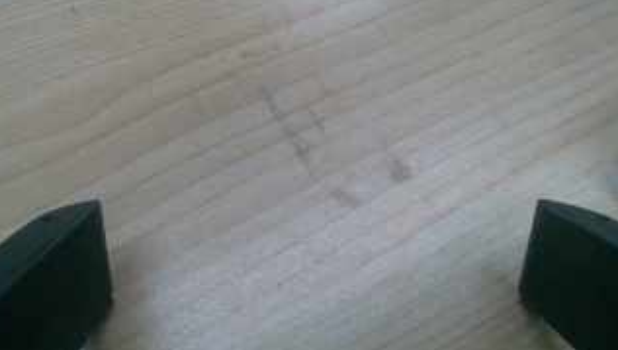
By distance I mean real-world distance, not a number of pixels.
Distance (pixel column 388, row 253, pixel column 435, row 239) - 1.3 cm
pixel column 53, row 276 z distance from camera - 6.4 cm
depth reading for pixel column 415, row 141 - 12.6 cm
